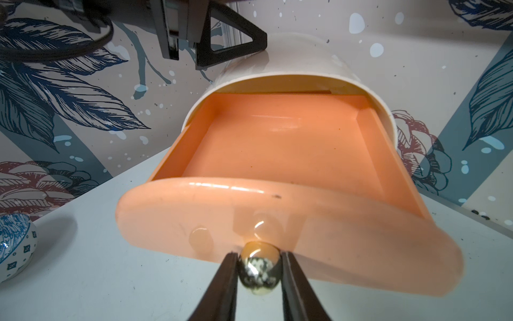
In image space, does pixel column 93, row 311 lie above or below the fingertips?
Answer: below
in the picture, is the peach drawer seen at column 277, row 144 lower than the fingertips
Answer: no
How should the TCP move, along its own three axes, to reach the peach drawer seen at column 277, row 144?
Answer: 1.8cm to the right, 2.1cm up, 9.9cm forward
